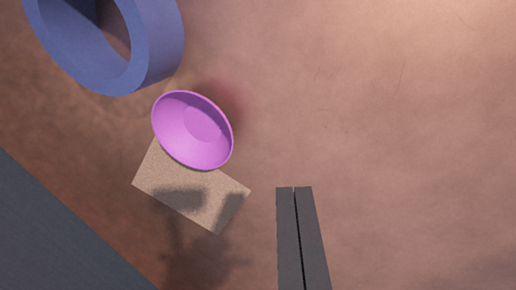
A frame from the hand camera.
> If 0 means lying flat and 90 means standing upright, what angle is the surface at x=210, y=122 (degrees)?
0°
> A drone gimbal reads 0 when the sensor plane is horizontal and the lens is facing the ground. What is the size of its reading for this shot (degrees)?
35°
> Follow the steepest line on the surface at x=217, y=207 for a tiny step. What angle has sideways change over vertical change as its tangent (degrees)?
75°
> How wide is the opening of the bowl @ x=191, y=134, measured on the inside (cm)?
8.6 cm
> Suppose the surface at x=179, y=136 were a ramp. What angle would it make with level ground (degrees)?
42°
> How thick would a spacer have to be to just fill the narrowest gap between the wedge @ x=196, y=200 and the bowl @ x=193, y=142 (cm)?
2.0 cm
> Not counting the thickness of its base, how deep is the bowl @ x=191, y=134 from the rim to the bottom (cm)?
2.3 cm
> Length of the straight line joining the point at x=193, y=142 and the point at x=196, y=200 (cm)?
8.8 cm
